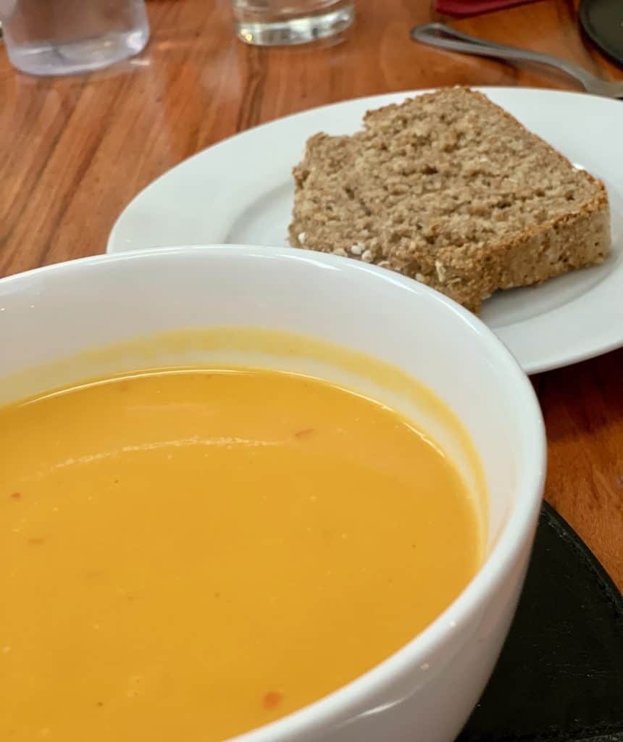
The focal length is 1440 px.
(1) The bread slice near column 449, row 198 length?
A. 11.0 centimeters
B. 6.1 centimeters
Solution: A. 11.0 centimeters
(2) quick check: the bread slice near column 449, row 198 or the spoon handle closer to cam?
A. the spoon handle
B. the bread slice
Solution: B. the bread slice
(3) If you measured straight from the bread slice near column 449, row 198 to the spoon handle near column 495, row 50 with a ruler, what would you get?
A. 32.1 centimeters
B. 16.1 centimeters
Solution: B. 16.1 centimeters
